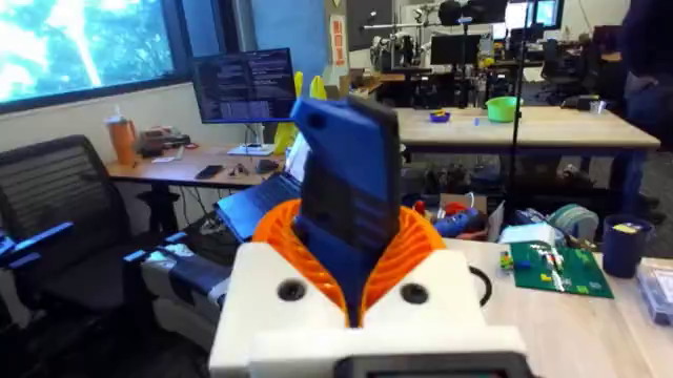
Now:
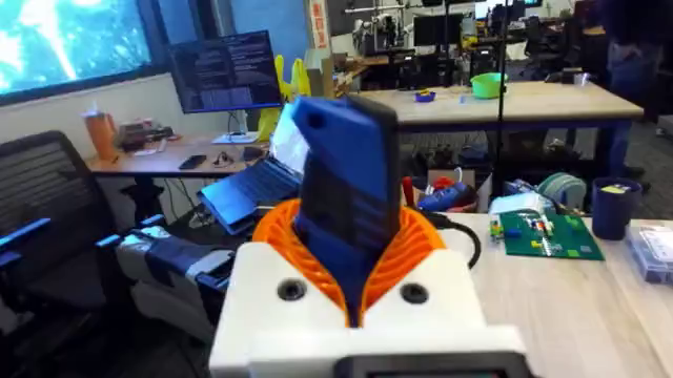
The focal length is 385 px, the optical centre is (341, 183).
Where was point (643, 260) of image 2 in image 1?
[652, 301]
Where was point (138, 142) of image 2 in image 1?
[157, 149]
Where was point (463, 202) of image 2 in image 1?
[473, 228]
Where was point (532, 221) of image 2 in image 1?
[543, 253]
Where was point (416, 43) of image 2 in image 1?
[433, 62]
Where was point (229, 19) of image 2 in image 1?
[251, 34]
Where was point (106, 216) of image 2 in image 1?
[122, 220]
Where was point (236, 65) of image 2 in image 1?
[256, 80]
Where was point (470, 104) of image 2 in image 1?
[484, 127]
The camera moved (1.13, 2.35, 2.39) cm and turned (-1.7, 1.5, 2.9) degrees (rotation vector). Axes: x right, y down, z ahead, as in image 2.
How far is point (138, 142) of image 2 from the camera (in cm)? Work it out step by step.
Match in image 1: (157, 149)
Lens distortion: small
Without the rotation = (157, 149) rotated by (1.7, -1.5, -2.9) degrees = (142, 147)
Shift in y = 147 - 142 = 5 px, too small to triangulate
Depth by eye: about 222.6 cm
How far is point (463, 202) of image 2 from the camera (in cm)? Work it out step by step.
Match in image 1: (473, 228)
Lens distortion: small
Without the rotation = (473, 228) rotated by (1.7, -1.5, -2.9) degrees = (463, 210)
Shift in y = 210 - 202 = 8 px, too small to triangulate
Depth by eye: about 106.2 cm
